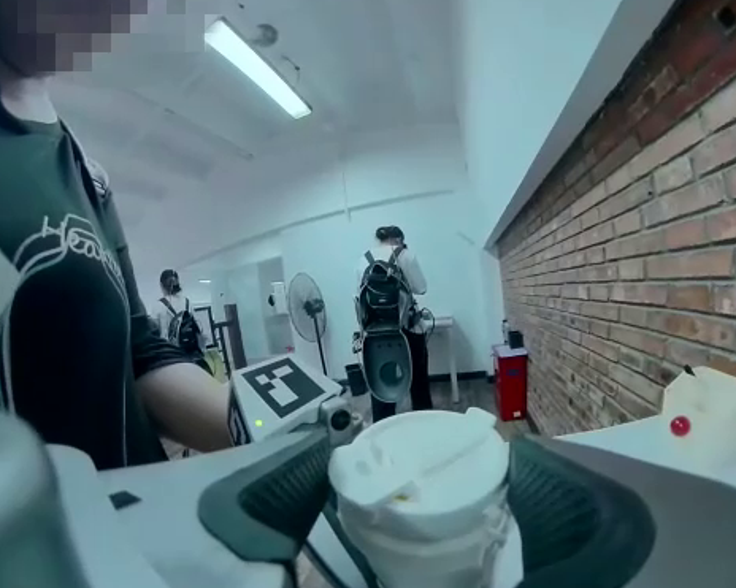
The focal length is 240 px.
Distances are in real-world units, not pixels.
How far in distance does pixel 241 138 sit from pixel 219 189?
0.992 meters

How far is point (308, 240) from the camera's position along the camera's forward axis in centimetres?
286.6

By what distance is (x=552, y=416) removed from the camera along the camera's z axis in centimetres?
87.4

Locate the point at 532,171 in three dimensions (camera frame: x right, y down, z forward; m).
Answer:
(0.563, -0.454, 0.682)

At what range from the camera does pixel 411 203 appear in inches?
95.60

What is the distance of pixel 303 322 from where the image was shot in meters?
2.632

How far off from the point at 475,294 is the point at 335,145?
2368 mm

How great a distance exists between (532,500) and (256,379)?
189 millimetres

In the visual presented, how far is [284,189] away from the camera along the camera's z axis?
9.651 feet

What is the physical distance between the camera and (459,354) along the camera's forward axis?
7.536 feet

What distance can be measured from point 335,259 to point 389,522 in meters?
2.761

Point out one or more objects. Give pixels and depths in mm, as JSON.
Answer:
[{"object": "lid", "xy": [417, 460], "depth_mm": 79}]

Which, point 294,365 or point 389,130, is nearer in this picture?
point 294,365

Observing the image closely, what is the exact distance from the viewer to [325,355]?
111.87 inches

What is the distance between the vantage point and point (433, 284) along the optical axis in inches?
93.28

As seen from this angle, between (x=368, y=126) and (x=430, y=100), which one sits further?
(x=368, y=126)

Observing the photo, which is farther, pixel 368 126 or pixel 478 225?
pixel 368 126

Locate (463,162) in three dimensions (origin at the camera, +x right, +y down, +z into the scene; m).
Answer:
(0.949, -1.405, 2.215)
